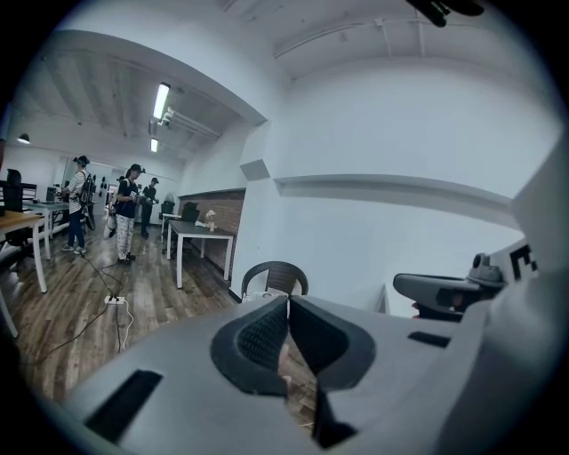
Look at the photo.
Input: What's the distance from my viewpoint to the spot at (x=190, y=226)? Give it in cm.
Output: Estimated at 190.7 cm.
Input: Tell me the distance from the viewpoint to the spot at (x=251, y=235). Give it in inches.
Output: The depth is 56.5 in.
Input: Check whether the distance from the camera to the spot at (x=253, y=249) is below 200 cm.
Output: yes
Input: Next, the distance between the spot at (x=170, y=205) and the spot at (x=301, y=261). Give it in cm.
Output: That's roughly 553.4 cm.
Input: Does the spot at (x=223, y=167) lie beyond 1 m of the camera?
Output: yes
